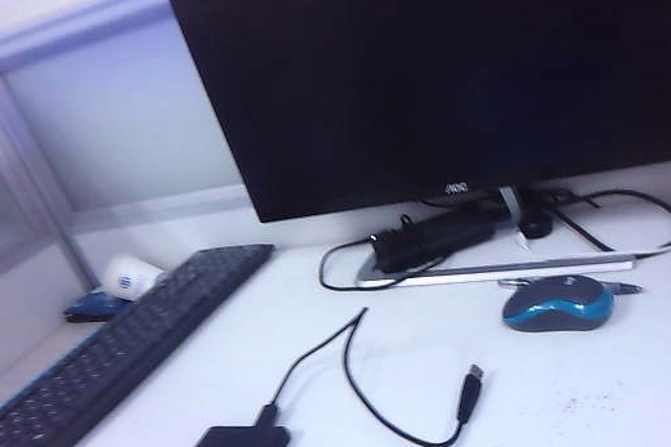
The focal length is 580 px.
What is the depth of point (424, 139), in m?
0.625
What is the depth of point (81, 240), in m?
0.998
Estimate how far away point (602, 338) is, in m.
0.491
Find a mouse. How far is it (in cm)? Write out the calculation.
Pixel: (557, 305)
Edge pixels: (505, 304), (614, 304)
Span in the image = 614 - 505 = 109 px
True span: about 9.5 cm
Depth = focal length * true span / span in the image = 580 * 9.5 / 109 = 50.6 cm
